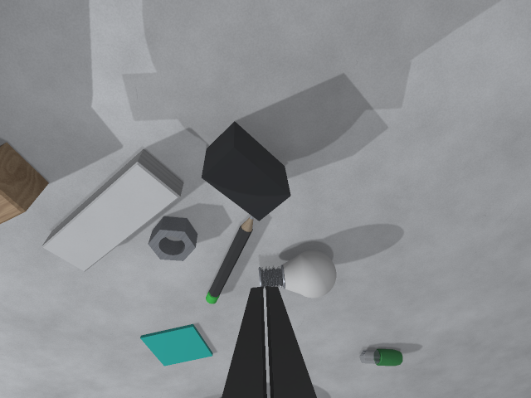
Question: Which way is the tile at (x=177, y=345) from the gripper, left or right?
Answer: Left.

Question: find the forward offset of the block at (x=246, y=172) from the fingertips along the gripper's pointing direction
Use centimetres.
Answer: Approximately 7.5 cm.

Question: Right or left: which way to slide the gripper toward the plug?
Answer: Right.

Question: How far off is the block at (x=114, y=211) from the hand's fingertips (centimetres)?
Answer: Approximately 12.5 cm.

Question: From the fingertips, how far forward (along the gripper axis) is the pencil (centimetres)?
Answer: Approximately 10.0 cm.

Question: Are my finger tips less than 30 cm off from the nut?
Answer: Yes.

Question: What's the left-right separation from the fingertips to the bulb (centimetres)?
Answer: 2.7 cm to the right.

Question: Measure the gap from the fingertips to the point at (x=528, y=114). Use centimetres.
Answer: Approximately 18.8 cm.

